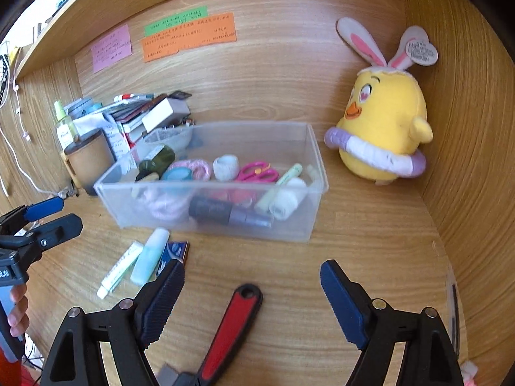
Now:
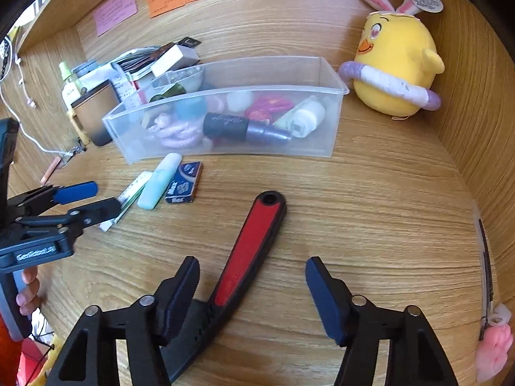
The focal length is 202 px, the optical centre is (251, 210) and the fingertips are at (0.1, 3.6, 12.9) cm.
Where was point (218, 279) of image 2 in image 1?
[204, 357]
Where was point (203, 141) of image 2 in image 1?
[189, 219]
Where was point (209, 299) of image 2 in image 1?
[197, 373]
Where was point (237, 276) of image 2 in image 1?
[220, 356]
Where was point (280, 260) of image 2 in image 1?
[256, 344]
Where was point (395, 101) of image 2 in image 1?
[379, 172]
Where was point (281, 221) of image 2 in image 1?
[257, 312]
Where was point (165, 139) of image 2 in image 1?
[154, 211]
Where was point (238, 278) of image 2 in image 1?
[221, 357]
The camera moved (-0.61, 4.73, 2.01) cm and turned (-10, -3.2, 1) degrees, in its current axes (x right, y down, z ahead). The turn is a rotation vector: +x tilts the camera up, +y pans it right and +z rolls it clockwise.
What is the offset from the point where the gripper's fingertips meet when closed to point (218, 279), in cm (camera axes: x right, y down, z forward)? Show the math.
In image 1: (204, 357)
Lens distortion: too large to triangulate
Depth by eye ~ 11.6 cm
Right of the camera ~ -2.0 cm
Down from the camera ~ 4.2 cm
Offset = (right, down, depth) - fingertips = (-2.0, 4.2, 11.6) - (0.1, 3.6, 12.9) = (-2.1, 0.6, -1.3) cm
Between the fingers? maybe
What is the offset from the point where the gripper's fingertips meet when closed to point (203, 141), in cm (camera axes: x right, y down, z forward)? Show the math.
In image 1: (189, 219)
Lens distortion: too large to triangulate
Depth by eye ~ 19.5 cm
Right of the camera ~ -4.9 cm
Down from the camera ~ -7.2 cm
Offset = (right, down, depth) - fingertips = (-4.9, -7.2, 19.5) - (0.1, 3.6, 12.9) = (-5.0, -10.8, 6.6) cm
Between the fingers? no
